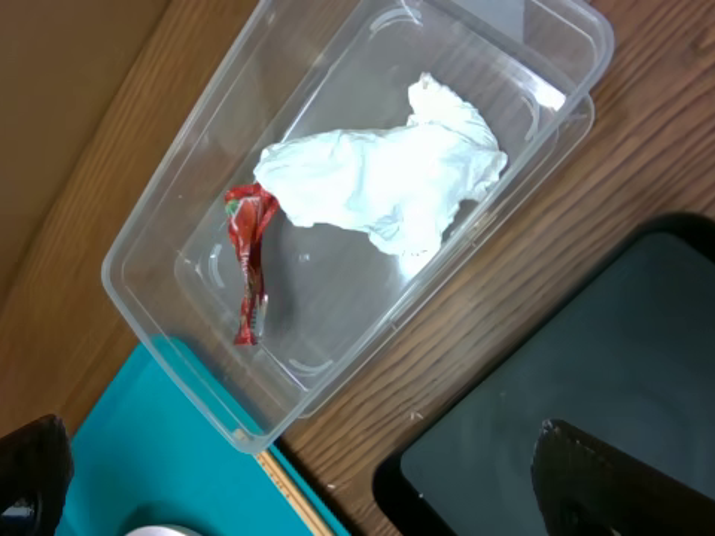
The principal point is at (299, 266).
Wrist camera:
Operator: The red wrapper's position minus the fingertip position, in camera axes x right, y down, z forward, units of centimetres: what is it?
Robot: (-4.1, -8.8, 30.3)
Operator: Please provide the camera-relative position of the white tissue as an (x, y, z) triple in centimetres, using the convention x right, y down, z forward.
Robot: (5.7, -5.7, 33.6)
